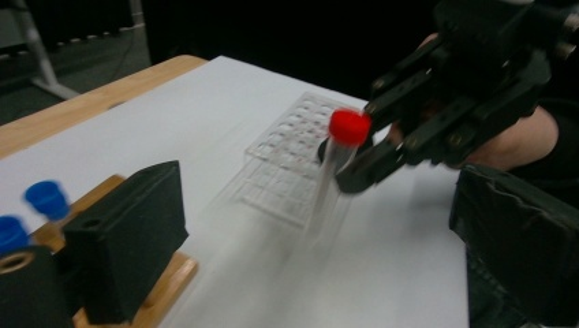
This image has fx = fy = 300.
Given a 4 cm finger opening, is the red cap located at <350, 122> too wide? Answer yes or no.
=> No
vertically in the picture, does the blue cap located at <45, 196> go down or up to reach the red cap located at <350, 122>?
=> Up
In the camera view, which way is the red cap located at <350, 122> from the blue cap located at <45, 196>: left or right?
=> Right
